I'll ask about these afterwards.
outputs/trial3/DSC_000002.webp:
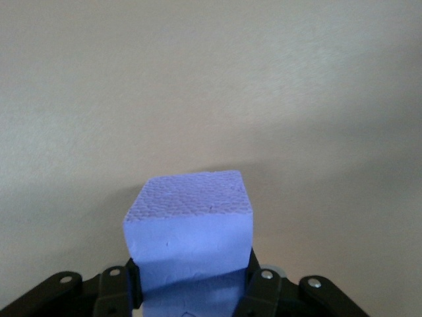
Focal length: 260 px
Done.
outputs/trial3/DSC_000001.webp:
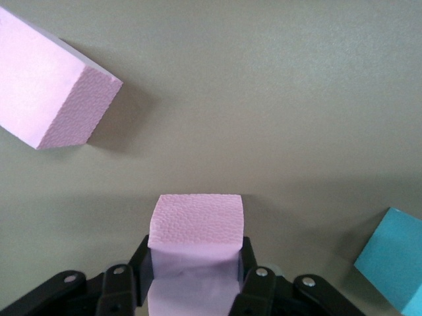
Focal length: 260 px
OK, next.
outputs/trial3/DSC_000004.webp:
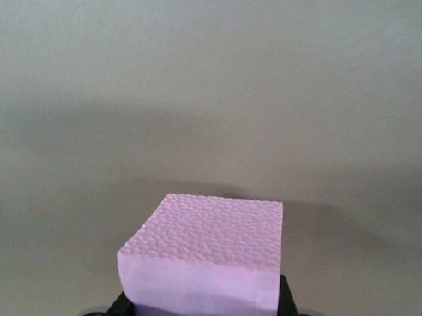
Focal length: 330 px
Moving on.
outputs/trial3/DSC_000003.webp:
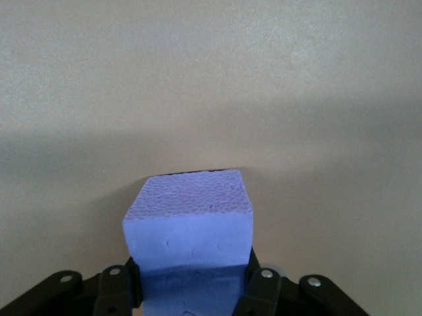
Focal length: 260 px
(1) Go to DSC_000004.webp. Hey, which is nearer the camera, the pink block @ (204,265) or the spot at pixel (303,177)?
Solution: pink block @ (204,265)
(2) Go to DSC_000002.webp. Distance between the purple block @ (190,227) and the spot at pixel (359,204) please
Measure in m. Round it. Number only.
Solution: 0.19
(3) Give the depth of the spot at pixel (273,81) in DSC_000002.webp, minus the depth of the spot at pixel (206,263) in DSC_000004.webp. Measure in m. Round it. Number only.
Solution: 0.10
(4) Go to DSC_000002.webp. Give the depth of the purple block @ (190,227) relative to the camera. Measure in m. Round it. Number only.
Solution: 0.12
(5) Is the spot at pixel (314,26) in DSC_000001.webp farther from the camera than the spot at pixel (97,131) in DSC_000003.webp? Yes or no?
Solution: Yes.
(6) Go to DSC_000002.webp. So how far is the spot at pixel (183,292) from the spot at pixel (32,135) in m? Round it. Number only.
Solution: 0.17
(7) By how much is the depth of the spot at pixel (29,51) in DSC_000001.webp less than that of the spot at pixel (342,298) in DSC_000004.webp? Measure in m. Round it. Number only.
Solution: 0.08
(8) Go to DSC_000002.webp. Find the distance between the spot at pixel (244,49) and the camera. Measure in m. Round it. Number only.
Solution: 0.21
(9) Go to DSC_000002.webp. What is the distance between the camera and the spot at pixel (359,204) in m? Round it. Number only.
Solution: 0.24
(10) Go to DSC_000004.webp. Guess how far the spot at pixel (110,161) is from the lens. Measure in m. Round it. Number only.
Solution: 0.22
